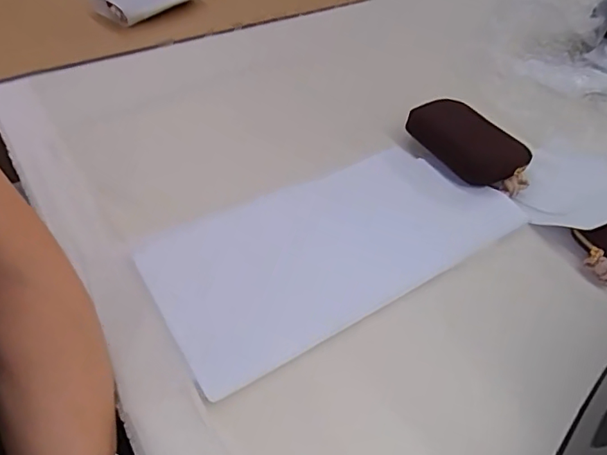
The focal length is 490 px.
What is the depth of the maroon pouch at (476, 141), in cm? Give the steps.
Opposite edges: (411, 109), (524, 188)
Real size: about 13.9 cm
Apparent size = sqrt((524 - 411)^2 + (188 - 109)^2) = 138 px
Depth = focal length * real size / apparent size = 490 * 13.9 / 138 = 49.4 cm
